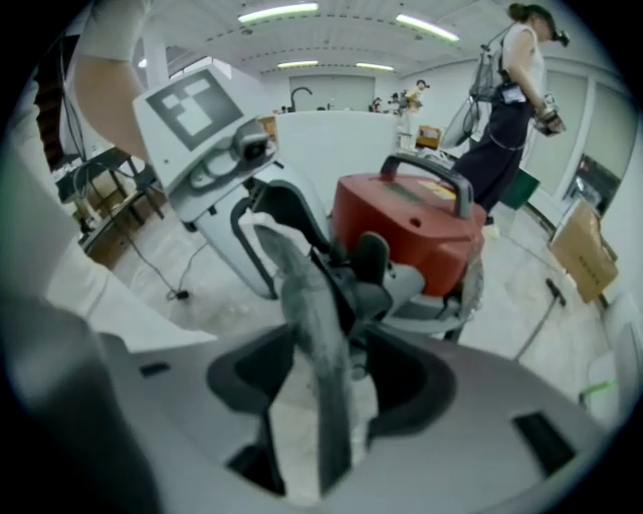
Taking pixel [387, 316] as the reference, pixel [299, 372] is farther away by 21 cm.
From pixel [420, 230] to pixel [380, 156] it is 97 cm.
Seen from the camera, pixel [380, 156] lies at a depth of 84 cm.
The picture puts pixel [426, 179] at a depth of 23 cm.
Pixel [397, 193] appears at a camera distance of 16 cm.
